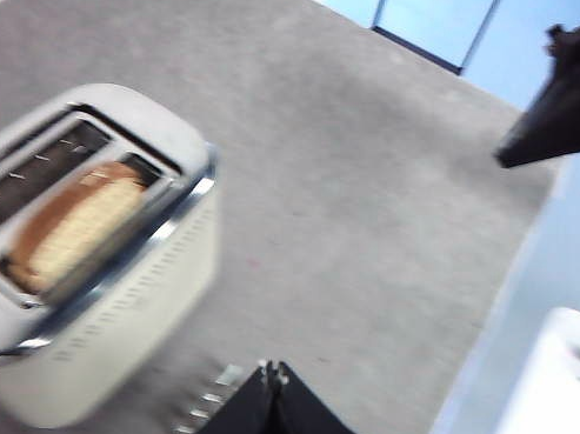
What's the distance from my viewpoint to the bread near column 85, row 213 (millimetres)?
349

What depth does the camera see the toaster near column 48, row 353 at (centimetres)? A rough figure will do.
36

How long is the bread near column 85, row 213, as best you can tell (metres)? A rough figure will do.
0.11

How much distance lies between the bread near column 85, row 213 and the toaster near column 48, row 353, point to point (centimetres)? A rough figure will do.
10

